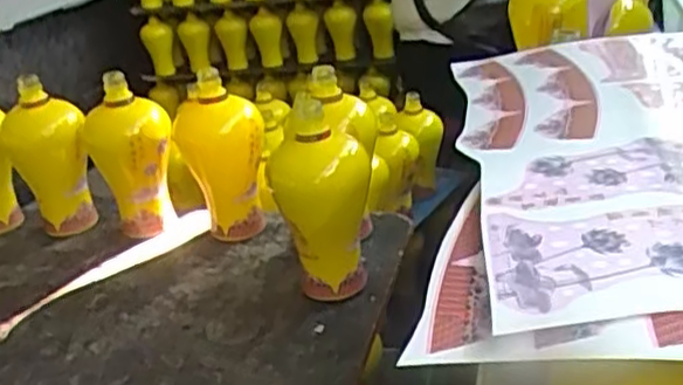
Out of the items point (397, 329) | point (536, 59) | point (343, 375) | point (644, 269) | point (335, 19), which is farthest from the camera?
point (335, 19)

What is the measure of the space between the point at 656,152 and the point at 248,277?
1.841 ft

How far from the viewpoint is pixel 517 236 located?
370 mm

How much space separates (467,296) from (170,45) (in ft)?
6.190

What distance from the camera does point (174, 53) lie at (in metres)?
2.109

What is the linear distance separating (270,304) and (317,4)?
3.741 ft

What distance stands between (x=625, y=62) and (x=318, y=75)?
0.356 metres

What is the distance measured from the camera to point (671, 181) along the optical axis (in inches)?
15.29

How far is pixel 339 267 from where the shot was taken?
0.811 metres

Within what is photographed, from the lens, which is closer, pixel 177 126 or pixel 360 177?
pixel 360 177

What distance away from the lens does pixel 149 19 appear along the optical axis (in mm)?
2049

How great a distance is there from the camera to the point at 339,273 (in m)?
0.816

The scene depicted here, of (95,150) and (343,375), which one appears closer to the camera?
(343,375)

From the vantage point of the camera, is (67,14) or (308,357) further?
(67,14)

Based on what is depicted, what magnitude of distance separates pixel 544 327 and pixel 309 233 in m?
0.503

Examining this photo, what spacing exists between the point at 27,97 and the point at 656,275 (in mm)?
805

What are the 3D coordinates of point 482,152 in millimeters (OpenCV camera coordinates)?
(83, -23, 463)

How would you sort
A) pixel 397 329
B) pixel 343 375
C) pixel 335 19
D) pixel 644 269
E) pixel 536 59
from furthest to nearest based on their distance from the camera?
1. pixel 335 19
2. pixel 397 329
3. pixel 343 375
4. pixel 536 59
5. pixel 644 269

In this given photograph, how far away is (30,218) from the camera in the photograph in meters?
1.063

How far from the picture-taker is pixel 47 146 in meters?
0.962

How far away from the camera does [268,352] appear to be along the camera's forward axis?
772mm

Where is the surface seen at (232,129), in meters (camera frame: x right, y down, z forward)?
(-0.122, -0.070, 0.881)

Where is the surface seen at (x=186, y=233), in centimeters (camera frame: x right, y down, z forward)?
(-20.7, 5.5, 105.8)
